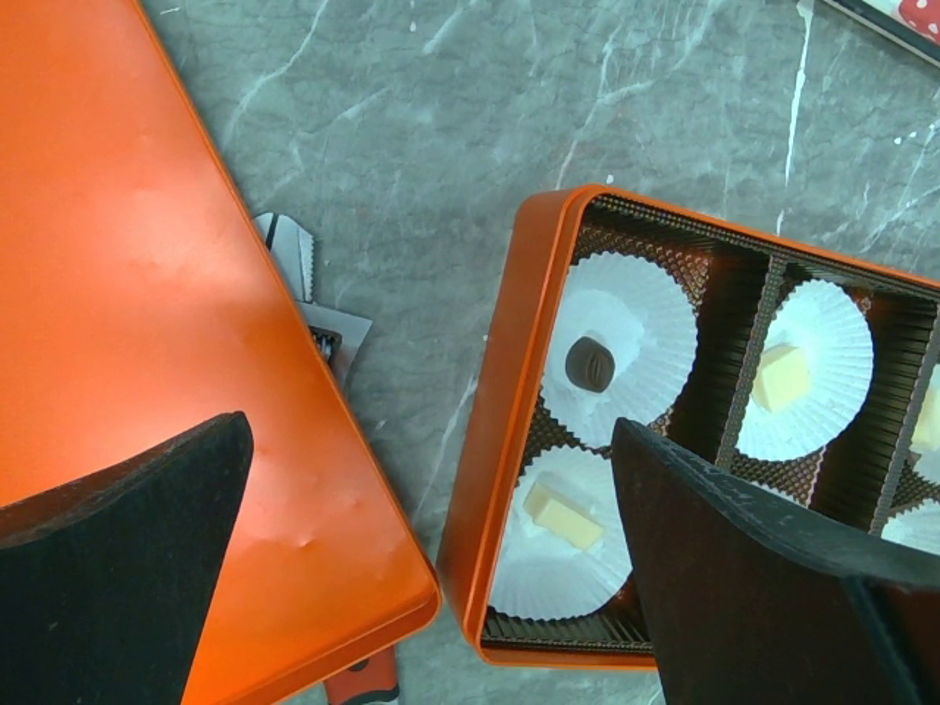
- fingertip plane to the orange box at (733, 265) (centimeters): 14.1
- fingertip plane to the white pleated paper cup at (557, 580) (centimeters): 2.8
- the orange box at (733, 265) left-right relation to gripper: right
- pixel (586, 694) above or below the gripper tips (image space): below
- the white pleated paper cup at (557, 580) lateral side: right
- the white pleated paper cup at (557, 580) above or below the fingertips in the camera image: below
